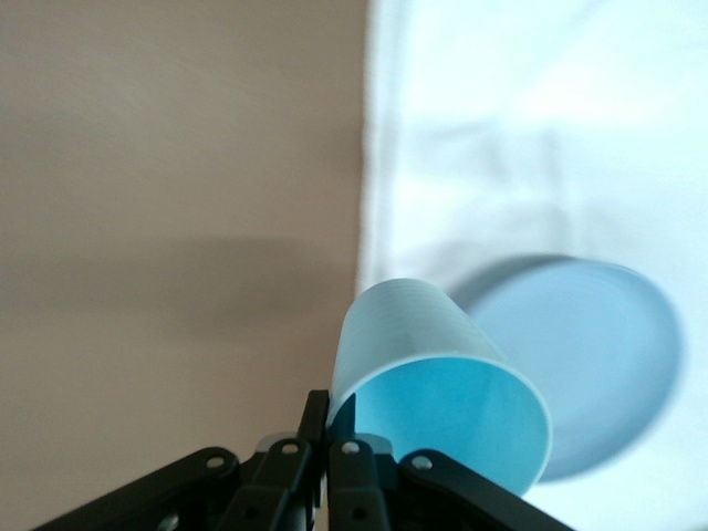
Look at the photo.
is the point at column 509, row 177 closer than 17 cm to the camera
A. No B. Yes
A
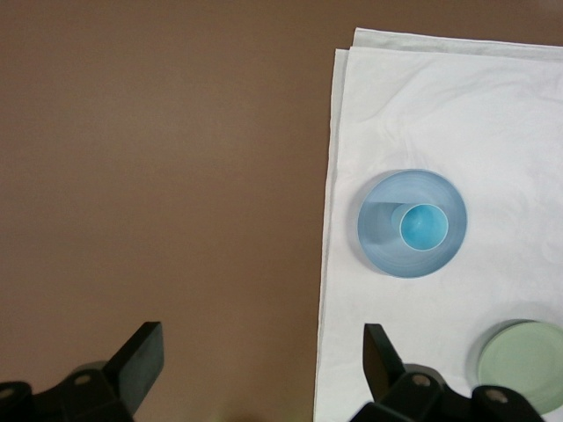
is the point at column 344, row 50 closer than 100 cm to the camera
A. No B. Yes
B
